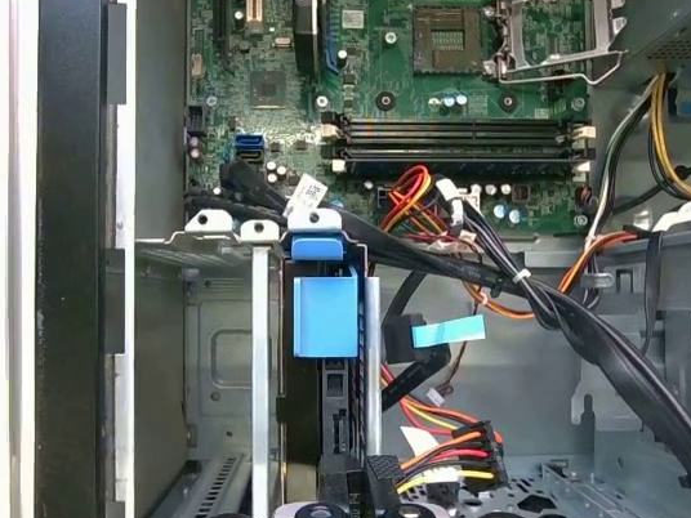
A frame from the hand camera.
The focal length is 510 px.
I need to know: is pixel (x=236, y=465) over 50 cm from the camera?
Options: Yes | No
No
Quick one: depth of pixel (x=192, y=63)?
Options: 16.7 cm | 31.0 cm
31.0 cm
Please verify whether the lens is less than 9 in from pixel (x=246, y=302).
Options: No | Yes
No
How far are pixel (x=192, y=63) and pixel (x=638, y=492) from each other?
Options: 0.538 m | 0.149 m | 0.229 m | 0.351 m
0.351 m
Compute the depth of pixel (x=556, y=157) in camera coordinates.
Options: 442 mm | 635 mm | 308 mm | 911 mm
308 mm
